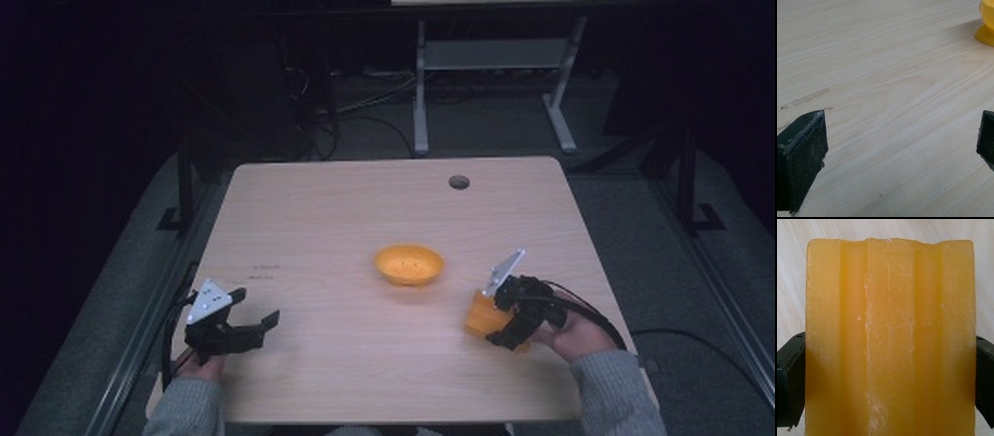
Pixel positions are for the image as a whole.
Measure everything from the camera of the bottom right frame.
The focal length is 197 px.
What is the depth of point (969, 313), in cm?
7.6
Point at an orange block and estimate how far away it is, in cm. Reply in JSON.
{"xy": [889, 341], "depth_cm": 7.6}
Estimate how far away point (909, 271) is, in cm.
7.7
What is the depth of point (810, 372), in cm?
7.8
